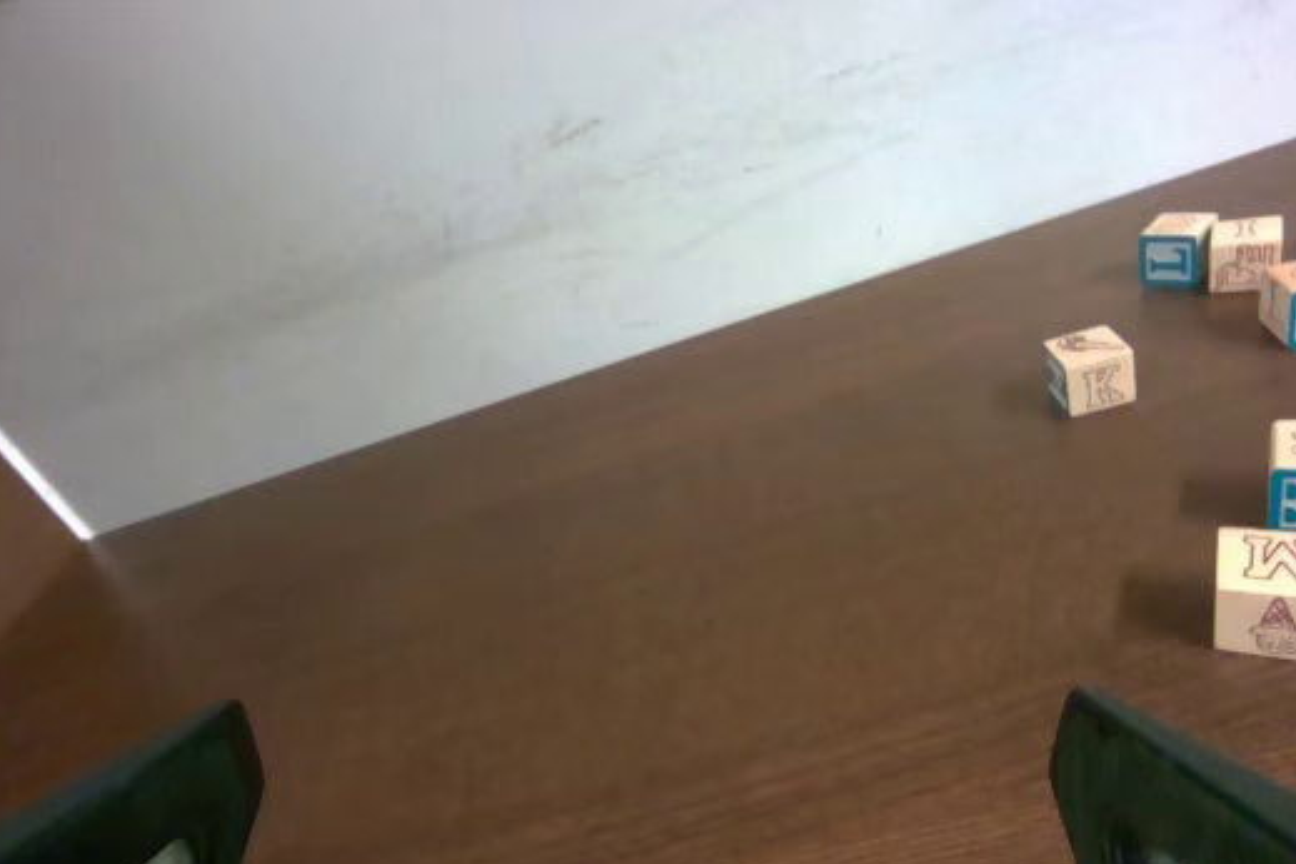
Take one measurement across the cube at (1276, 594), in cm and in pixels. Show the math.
Actual size: about 3.9 cm
Endpoints: (1272, 654), (1282, 532)
Apparent size = sqrt((1282 - 1272)^2 + (654 - 532)^2) = 122 px
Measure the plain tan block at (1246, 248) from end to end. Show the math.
Actual size: about 3.7 cm
Endpoints: (1246, 220), (1246, 290)
Apparent size = 290 - 220 = 70 px
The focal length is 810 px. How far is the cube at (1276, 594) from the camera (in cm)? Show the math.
Depth = focal length * actual size / apparent size = 810 * 3.9 / 122 = 25.9 cm
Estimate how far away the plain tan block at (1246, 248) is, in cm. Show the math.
Depth = focal length * actual size / apparent size = 810 * 3.7 / 70 = 42.8 cm
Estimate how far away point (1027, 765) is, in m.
0.256
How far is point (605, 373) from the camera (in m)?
0.628
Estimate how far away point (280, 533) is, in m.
0.579
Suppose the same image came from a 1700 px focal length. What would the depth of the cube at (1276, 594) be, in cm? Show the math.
Depth = focal length * actual size / apparent size = 1700 * 3.9 / 122 = 54.3 cm
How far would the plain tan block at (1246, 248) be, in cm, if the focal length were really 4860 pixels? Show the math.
Depth = focal length * actual size / apparent size = 4860 * 3.7 / 70 = 256.9 cm
